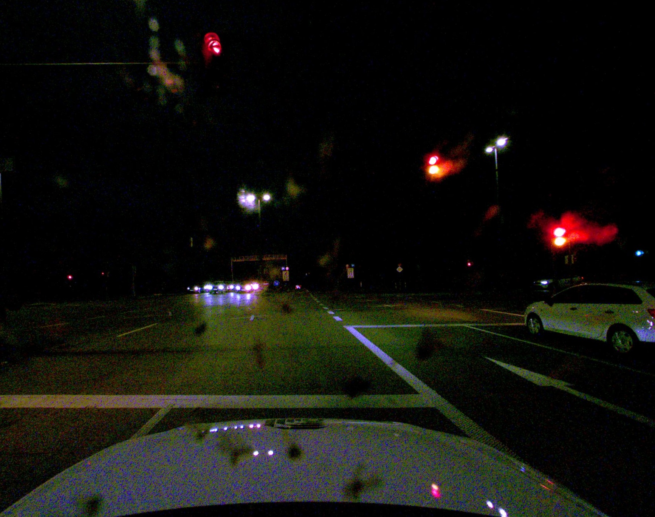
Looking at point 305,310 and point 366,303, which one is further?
point 366,303

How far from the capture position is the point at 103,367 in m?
6.21

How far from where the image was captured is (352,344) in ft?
28.3

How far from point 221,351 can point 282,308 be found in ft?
42.3

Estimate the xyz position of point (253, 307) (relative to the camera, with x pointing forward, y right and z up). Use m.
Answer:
(21.38, -4.41, -2.89)

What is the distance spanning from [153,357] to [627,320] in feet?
30.2

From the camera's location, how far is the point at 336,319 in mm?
14293

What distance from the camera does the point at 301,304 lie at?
920 inches

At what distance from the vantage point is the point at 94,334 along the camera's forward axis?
1040cm

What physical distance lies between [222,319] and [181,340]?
548 centimetres

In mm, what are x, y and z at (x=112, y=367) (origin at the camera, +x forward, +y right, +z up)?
(6168, -3886, -1946)

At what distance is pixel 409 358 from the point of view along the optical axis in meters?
7.09

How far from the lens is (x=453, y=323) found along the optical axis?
12753mm

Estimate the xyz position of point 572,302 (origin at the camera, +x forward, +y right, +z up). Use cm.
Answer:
(884, 548, -101)

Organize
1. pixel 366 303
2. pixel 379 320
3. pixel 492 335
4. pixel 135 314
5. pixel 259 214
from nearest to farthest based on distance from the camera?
pixel 492 335 → pixel 379 320 → pixel 135 314 → pixel 366 303 → pixel 259 214

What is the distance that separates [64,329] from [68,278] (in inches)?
1546

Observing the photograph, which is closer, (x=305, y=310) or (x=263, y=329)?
(x=263, y=329)

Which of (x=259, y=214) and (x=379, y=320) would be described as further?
(x=259, y=214)

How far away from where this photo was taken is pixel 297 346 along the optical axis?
840 cm

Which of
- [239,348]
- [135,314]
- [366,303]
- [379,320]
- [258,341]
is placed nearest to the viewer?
[239,348]

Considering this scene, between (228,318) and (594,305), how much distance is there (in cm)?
1189

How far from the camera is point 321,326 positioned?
40.0 feet

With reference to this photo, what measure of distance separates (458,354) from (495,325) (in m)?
5.32
